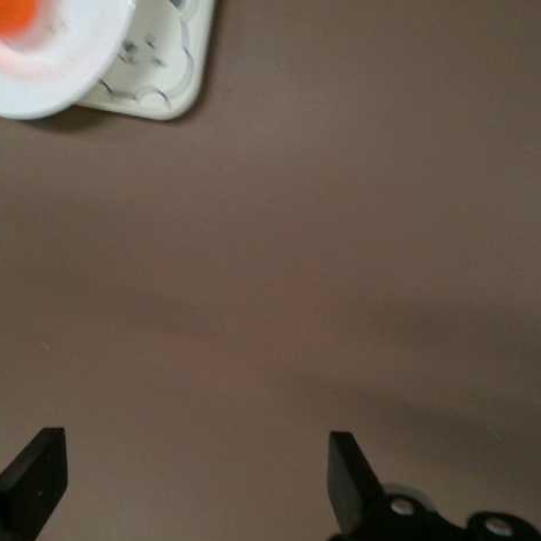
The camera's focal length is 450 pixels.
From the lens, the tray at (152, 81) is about 37 cm away.
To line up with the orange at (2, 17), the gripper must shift left.
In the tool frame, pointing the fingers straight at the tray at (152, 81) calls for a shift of 5 cm to the left and 20 cm up.
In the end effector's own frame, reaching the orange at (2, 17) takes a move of 18 cm to the left, 26 cm up and 25 cm forward.
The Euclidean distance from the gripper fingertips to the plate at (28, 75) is 38 cm.
